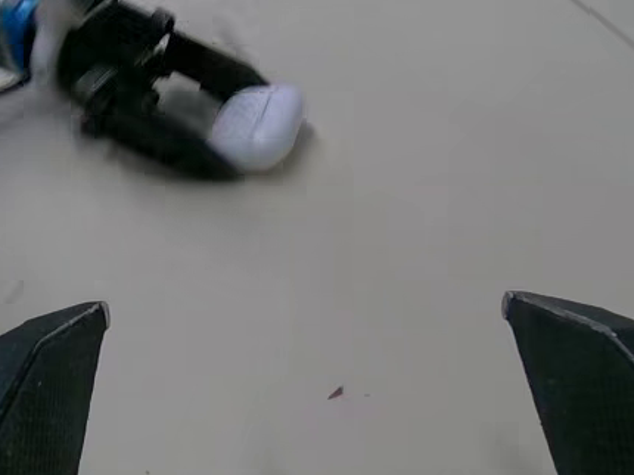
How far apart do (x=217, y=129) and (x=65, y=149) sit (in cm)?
9.3

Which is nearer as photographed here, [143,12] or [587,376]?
[587,376]

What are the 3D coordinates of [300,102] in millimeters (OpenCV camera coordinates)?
(-9, -71, 304)

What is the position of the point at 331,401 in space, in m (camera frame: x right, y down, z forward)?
(0.005, 0.061, 0.210)

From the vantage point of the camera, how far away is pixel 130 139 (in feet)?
0.966

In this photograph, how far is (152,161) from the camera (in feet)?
0.990

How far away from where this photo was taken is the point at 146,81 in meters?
0.300

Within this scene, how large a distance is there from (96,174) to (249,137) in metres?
0.087

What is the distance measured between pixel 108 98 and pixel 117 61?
20mm

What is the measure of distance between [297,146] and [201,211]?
6.3 cm

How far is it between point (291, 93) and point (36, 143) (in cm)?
15.2

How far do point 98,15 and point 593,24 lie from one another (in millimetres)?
287

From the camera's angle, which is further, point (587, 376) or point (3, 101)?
point (3, 101)

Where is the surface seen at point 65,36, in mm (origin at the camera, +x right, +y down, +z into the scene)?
(-129, -104, 284)

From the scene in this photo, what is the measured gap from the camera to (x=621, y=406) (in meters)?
0.074

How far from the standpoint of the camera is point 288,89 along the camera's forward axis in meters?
0.306

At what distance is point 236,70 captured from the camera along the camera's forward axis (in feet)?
1.034

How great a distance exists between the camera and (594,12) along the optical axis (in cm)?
36.8

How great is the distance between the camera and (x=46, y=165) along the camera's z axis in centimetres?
30.6

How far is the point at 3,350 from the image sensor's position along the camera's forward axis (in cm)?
7.1
